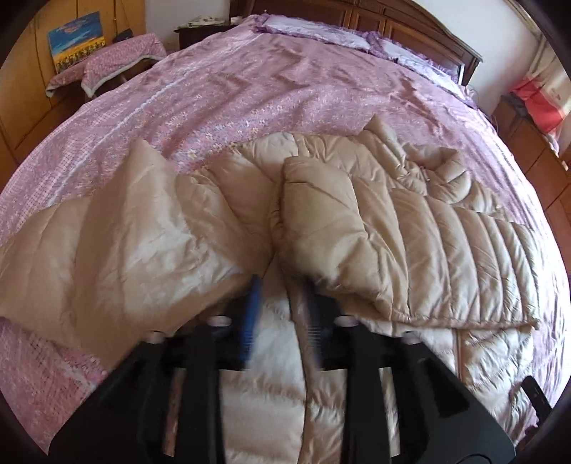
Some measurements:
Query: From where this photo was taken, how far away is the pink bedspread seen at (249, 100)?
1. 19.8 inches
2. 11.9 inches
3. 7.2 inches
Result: 2. 11.9 inches
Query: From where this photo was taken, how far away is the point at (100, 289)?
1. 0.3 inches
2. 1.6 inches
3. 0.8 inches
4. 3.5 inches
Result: 4. 3.5 inches
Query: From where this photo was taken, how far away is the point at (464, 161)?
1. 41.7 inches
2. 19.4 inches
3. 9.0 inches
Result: 3. 9.0 inches
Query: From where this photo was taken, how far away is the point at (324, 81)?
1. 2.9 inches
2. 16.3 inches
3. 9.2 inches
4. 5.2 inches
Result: 2. 16.3 inches
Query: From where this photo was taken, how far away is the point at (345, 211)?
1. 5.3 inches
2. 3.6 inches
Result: 1. 5.3 inches
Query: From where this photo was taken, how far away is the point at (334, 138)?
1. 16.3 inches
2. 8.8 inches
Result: 2. 8.8 inches
